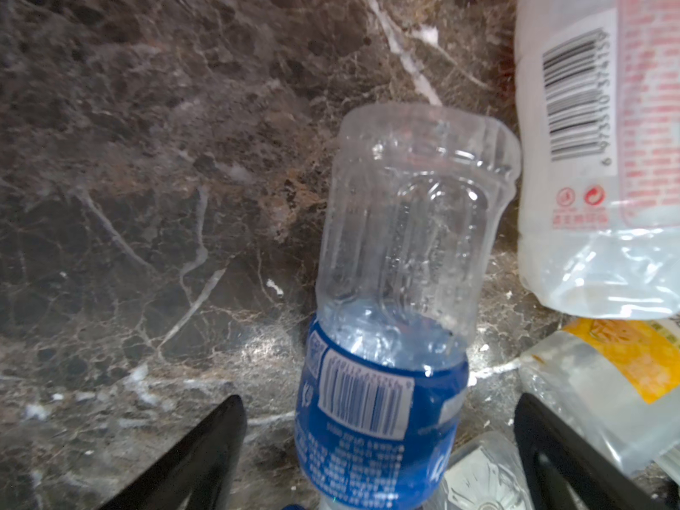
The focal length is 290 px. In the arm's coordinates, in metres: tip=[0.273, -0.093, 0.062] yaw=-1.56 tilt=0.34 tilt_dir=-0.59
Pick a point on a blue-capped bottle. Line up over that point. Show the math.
Blue-capped bottle: pixel (426, 163)
Spot straight below the gripper: (379, 409)
Gap right in the picture ≈ 0.013 m
Gap up in the picture ≈ 0.073 m
Picture right, in the arm's axes = (cos(yaw), sin(yaw)) = (cos(-1.56), sin(-1.56)) = (0.011, -1.000)
Picture up, in the arm's axes = (-sin(yaw), cos(yaw)) = (1.000, 0.011)
Move = gap right × picture right + gap up × picture up = 0.013 × (0.011, -1.000) + 0.073 × (1.000, 0.011) = (0.073, -0.012) m
New position = tip + move = (0.273, -0.093) + (0.073, -0.012) = (0.346, -0.105) m
Distance to move = √(0.073² + (-0.012)²) = 0.074 m
Lined up before the move (within 0.02 m)? 0.074 ≥ 0.02, so no
